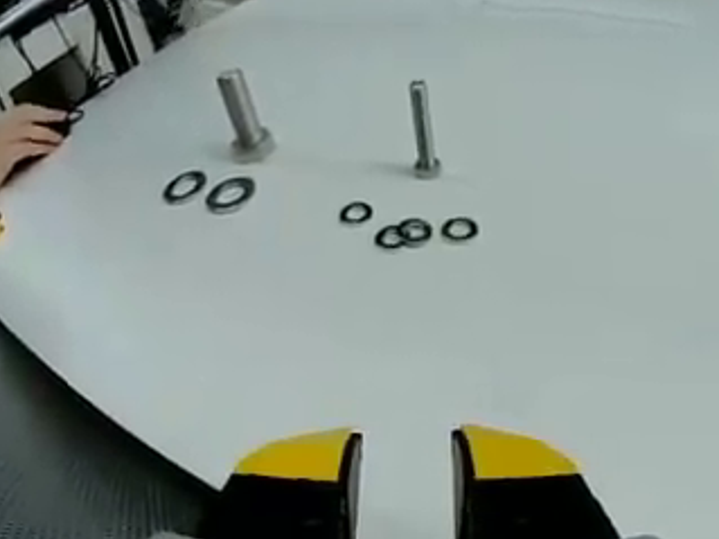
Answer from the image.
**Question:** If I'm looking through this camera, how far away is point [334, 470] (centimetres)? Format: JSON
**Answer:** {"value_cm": 9.0}

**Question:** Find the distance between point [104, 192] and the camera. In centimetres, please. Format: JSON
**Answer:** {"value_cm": 36.4}

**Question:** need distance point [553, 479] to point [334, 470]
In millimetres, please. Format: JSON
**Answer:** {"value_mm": 44}

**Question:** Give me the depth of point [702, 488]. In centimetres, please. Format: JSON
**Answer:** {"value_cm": 12.7}

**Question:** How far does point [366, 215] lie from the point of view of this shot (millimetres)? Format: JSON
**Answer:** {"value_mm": 274}

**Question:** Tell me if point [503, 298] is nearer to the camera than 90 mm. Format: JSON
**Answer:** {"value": false}

